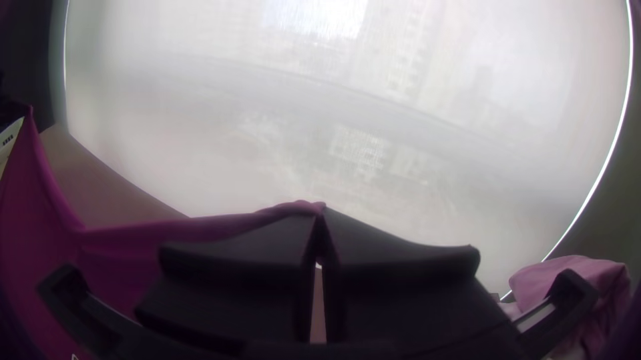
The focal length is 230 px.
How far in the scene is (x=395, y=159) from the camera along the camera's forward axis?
36.4 centimetres

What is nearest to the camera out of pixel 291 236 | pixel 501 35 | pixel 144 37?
pixel 291 236

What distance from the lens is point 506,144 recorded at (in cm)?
30.7

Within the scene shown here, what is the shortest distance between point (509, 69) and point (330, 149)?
34.8cm

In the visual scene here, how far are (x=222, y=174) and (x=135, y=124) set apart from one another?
29.6cm

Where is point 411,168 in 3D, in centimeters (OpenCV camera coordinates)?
(15.1, 2.6, 36.2)

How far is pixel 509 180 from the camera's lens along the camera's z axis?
325 mm

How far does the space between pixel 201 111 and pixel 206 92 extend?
40 mm

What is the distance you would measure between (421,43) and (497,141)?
211 millimetres

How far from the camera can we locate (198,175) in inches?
15.86

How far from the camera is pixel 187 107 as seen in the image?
1.297 feet

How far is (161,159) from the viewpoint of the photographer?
42.1cm

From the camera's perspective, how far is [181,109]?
1.304ft

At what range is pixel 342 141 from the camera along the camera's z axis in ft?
1.23

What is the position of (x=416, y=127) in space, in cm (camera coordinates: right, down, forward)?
(15.0, -4.0, 33.9)

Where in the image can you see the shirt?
(153, 233)

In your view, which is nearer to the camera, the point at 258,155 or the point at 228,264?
the point at 228,264

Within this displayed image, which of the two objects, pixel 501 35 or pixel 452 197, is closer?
pixel 501 35
